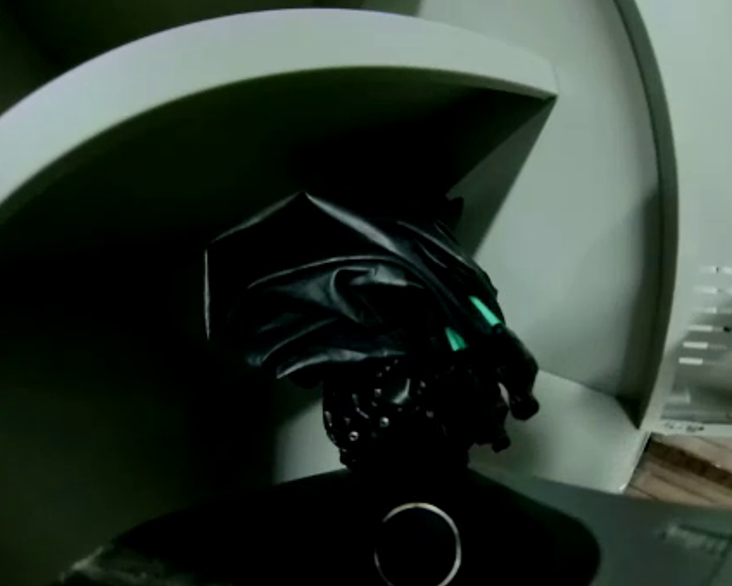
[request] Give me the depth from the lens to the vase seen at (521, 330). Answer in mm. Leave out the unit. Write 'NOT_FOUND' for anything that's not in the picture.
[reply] NOT_FOUND
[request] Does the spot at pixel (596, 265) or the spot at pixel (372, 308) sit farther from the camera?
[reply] spot at pixel (596, 265)
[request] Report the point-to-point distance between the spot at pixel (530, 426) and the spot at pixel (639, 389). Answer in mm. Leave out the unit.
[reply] 75
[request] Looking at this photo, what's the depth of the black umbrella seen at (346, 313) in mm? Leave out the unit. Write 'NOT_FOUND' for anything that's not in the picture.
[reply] 82
